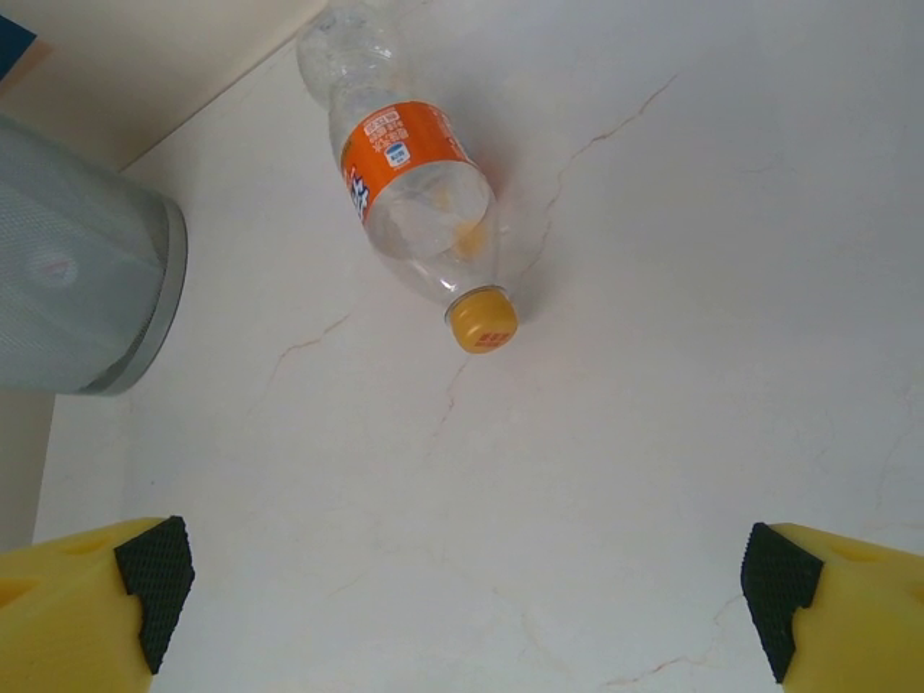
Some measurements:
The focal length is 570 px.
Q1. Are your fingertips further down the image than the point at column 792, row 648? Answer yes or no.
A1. no

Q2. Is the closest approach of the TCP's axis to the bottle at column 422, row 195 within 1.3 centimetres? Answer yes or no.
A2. no

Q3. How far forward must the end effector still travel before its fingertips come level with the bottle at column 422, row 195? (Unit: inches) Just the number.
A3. 8.3

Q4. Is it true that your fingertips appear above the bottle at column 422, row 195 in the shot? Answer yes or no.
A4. no

